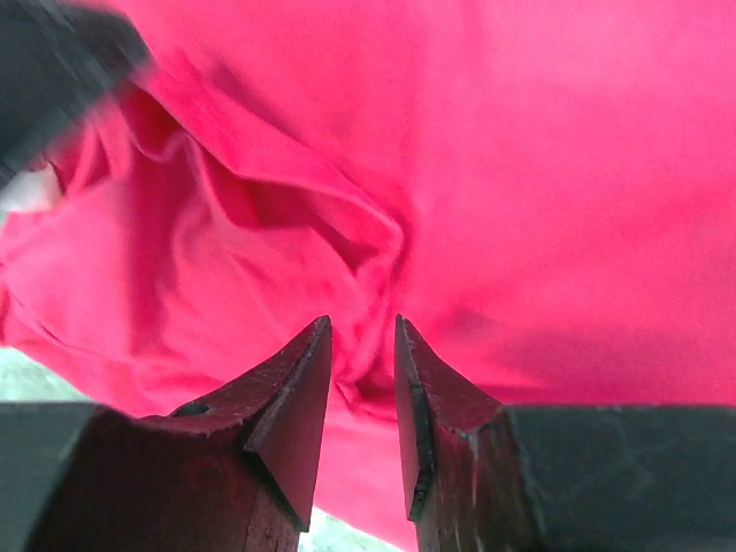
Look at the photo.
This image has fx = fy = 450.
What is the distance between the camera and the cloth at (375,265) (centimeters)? The camera is 18.1 centimeters from the cloth at (375,265).
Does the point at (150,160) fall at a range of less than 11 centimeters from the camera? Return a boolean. False
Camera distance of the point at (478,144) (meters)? Approximately 0.166 meters.
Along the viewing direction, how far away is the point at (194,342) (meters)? It's 0.222 meters away.
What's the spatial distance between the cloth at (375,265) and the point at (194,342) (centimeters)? Estimated: 10.5 centimeters.
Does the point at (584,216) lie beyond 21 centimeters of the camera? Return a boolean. False
